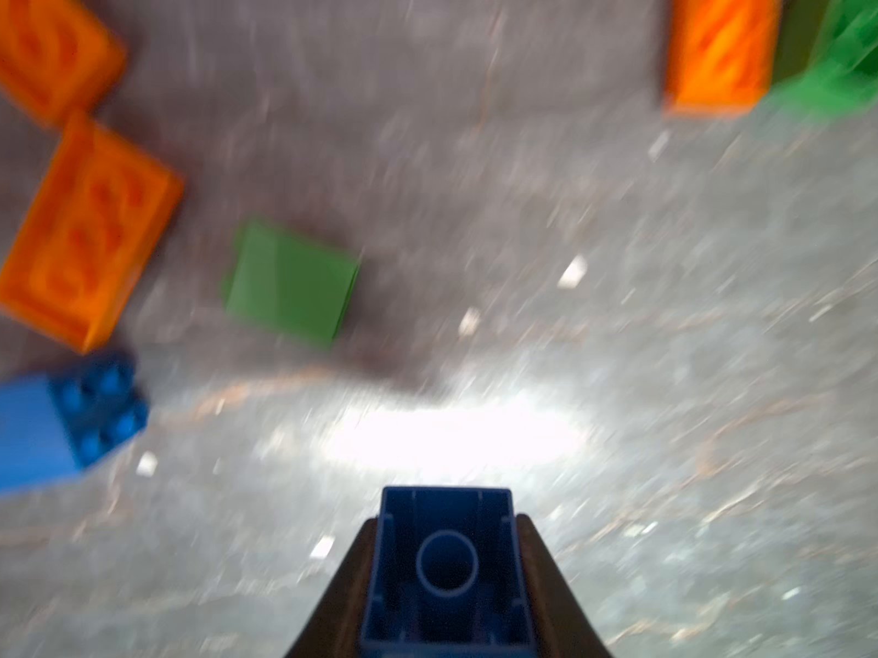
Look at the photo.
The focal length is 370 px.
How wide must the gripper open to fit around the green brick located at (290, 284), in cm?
4.0 centimetres

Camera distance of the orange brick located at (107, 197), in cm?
12.4 centimetres

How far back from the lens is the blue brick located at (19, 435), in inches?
4.5 inches

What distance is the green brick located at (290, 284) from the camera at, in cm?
13.1 centimetres

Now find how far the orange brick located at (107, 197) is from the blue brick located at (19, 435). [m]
0.075 metres

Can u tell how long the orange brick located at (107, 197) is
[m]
0.068 metres

